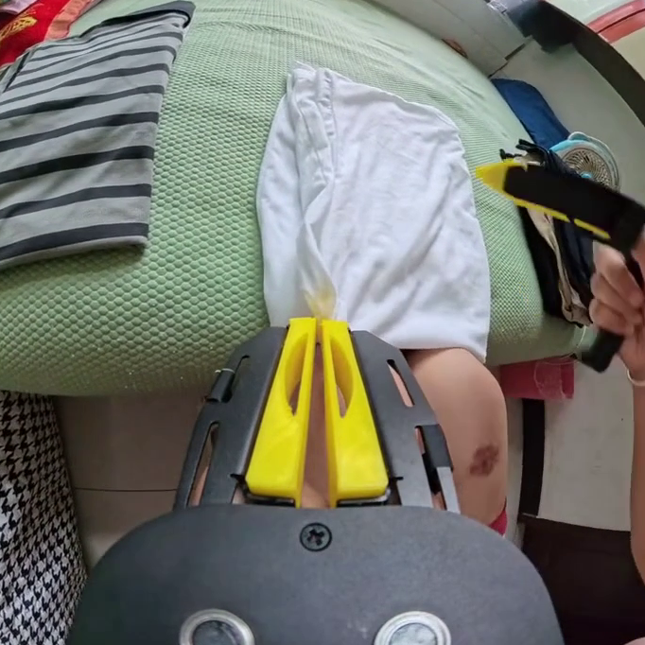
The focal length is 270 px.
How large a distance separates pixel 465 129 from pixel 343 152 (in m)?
0.456

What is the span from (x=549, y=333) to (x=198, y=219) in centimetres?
71.3

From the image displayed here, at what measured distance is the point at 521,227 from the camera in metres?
0.486

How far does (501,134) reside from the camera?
25.41 inches

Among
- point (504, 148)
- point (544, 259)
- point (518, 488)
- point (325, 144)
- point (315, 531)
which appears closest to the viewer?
point (315, 531)

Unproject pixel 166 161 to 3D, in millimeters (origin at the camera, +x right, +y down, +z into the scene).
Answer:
(-156, -164, 214)

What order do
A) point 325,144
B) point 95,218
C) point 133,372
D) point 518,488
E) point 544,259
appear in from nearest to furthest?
point 95,218, point 133,372, point 325,144, point 544,259, point 518,488

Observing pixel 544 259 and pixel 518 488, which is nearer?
pixel 544 259

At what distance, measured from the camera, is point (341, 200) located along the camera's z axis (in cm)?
29.0

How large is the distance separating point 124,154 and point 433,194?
0.378 m

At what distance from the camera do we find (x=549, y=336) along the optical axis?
497mm

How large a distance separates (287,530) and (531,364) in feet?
4.670

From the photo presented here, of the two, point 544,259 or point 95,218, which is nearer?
point 95,218

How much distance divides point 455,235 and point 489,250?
116mm

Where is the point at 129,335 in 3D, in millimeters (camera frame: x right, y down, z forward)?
(-168, 10, 196)

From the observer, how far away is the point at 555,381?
90.6 cm

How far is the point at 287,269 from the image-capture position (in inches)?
9.22

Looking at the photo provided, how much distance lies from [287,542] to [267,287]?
0.211m

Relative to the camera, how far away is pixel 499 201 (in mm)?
462

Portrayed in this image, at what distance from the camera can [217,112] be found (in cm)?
23.8

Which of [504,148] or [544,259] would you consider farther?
[504,148]

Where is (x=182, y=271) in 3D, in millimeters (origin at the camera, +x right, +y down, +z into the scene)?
(-124, -46, 215)

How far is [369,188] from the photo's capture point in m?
0.315
